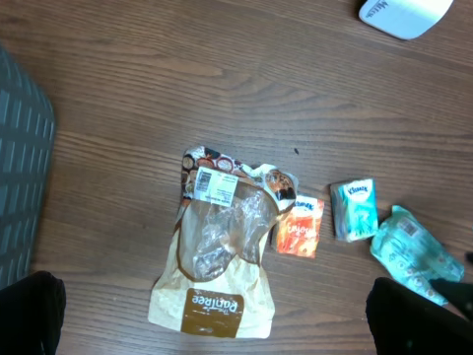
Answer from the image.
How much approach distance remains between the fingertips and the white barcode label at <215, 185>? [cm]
26.5 cm more.
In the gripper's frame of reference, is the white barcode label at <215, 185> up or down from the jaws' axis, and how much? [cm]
You'd move 10.2 cm down.
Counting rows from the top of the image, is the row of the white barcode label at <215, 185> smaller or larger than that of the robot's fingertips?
The row number is smaller for the white barcode label at <215, 185>.
